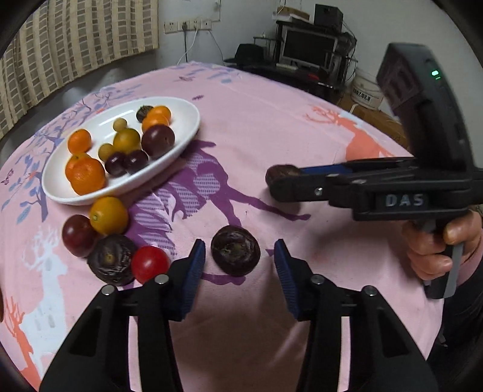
Operator: Panning a tight window horizontally from the yellow-orange fruit located at (109, 216) toward the dark wrinkled fruit located at (235, 255): is that a pan to the left or right?
Robot: right
Operator: If the red tomato located at (149, 264) is handed over to where the dark wrinkled fruit located at (235, 255) sits, which way does it travel in the image, right or left?
Robot: right
